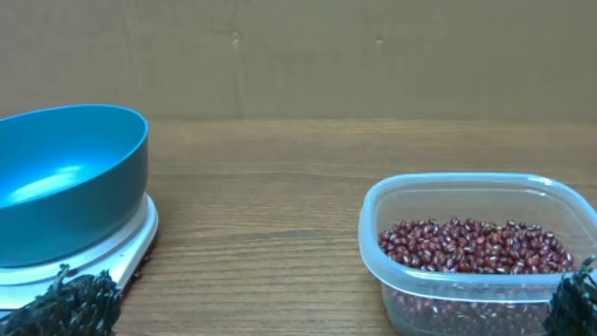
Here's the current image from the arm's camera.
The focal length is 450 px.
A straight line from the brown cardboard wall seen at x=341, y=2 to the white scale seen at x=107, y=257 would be 39cm long.
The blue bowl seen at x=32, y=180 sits 42cm from the camera.
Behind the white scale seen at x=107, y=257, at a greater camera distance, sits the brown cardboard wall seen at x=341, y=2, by 19cm.
